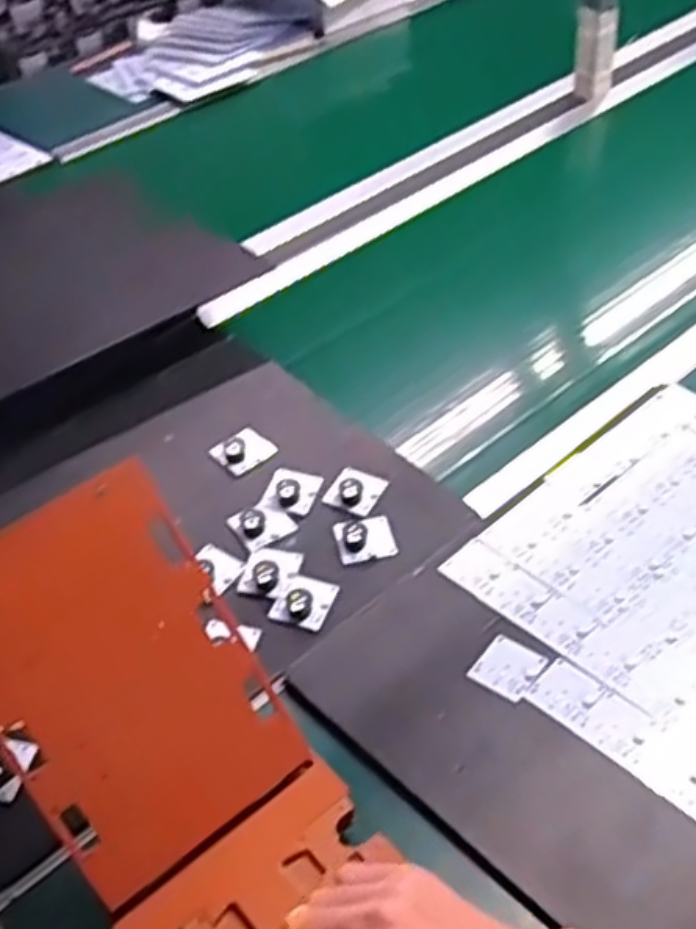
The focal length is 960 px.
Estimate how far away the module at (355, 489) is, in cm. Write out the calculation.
Edge pixels: (330, 484), (378, 501)
True span ≈ 4.7 cm
Span in the image = √((378 − 330)² + (501 − 484)²) = 51 px
Depth = focal length × true span ÷ span in the image = 960 × 4.7 ÷ 51 = 88.5 cm
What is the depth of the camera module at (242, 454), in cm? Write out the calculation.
Edge pixels: (220, 465), (267, 438)
True span ≈ 5.2 cm
Span in the image = √((267 − 220)² + (465 − 438)²) = 54 px
Depth = focal length × true span ÷ span in the image = 960 × 5.2 ÷ 54 = 92.4 cm
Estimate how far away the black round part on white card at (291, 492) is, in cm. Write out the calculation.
Edge pixels: (268, 482), (316, 498)
True span ≈ 4.7 cm
Span in the image = √((316 − 268)² + (498 − 482)²) = 51 px
Depth = focal length × true span ÷ span in the image = 960 × 4.7 ÷ 51 = 88.5 cm
